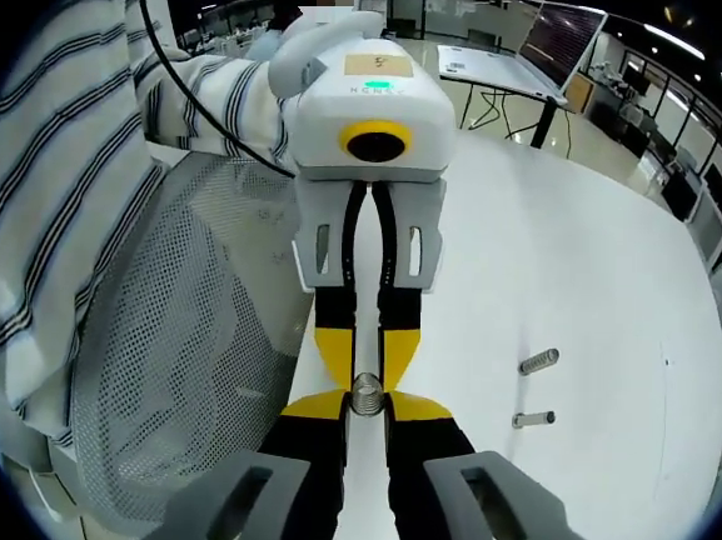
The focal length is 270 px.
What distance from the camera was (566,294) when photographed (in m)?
0.274

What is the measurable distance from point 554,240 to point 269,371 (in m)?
0.428

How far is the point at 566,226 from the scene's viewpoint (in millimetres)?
339

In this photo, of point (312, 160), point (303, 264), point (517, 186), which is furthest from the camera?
point (517, 186)

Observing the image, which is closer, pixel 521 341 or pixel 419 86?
pixel 419 86

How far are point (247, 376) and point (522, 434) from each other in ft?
0.949

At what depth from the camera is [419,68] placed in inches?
3.16

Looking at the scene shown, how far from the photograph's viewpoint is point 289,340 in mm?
298

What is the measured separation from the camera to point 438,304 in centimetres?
27.7

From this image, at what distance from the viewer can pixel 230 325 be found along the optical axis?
23.6cm

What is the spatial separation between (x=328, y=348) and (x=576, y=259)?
1.263ft

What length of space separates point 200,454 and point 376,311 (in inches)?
9.08

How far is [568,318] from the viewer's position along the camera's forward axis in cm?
25.7

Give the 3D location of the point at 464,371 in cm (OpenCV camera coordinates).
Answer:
(10.3, 10.1, 23.6)

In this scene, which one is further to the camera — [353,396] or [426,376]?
[426,376]

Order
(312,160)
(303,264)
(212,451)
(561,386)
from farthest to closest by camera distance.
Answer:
1. (561,386)
2. (212,451)
3. (303,264)
4. (312,160)

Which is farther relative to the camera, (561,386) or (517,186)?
(517,186)

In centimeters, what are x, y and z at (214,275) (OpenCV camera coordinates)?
(-14.1, 0.5, 22.9)

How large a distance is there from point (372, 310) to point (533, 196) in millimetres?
345

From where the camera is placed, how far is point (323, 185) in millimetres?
140

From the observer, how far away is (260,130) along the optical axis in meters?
0.201

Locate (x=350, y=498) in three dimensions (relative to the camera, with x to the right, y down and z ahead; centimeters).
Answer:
(-0.9, 20.6, 17.4)

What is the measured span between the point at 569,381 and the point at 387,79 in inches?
13.09
